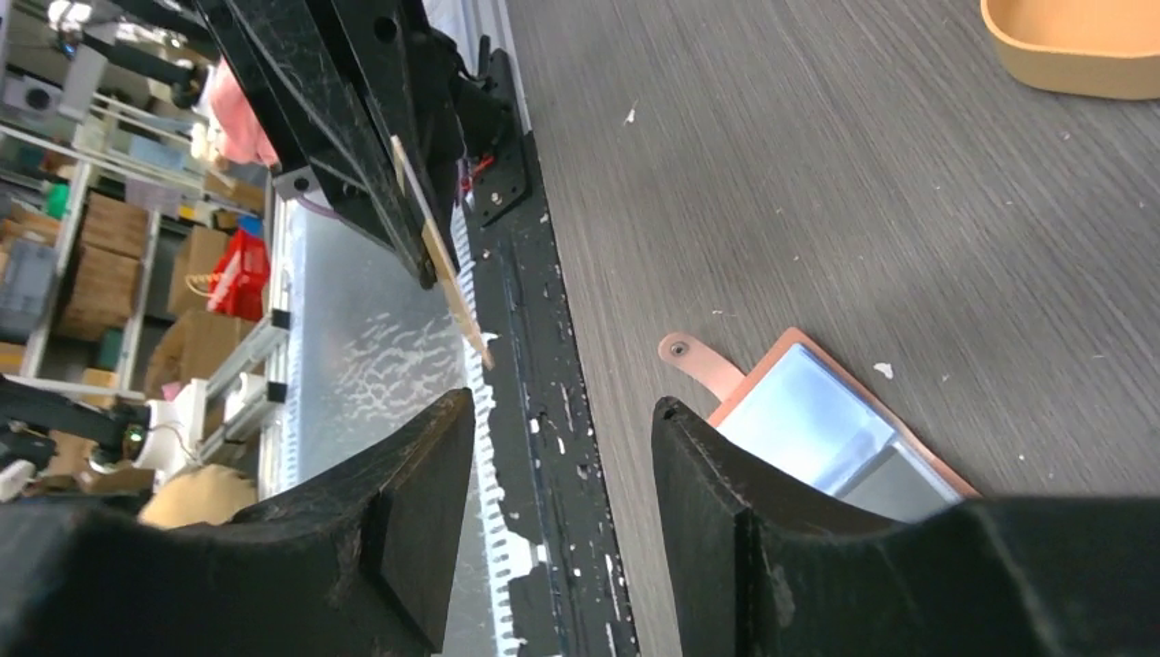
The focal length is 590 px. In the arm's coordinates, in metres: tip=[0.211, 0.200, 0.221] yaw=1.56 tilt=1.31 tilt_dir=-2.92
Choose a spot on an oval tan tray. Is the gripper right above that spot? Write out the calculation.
Oval tan tray: at (1060, 30)
Going straight down, the gripper lands at: (836, 478)
Gap right in the picture ≈ 0.135 m
Gap up in the picture ≈ 0.193 m
Picture right, in the arm's axes = (cos(yaw), sin(yaw)) = (cos(1.56), sin(1.56)) = (0.011, 1.000)
Picture up, in the arm's axes = (-sin(yaw), cos(yaw)) = (-1.000, 0.011)
Move = gap right · picture right + gap up · picture up = 0.135 · (0.011, 1.000) + 0.193 · (-1.000, 0.011) = (-0.192, 0.137) m
New position = tip + move = (0.211, 0.200) + (-0.192, 0.137) = (0.019, 0.337) m
Length of the move = √((-0.192)² + 0.137²) = 0.236 m
Lined up (within 0.02 m)? 0.236 ≥ 0.02, so no
